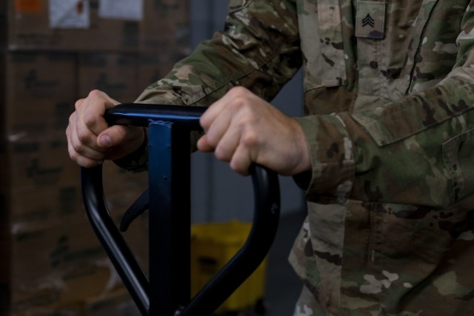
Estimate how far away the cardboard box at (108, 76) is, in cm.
318.8
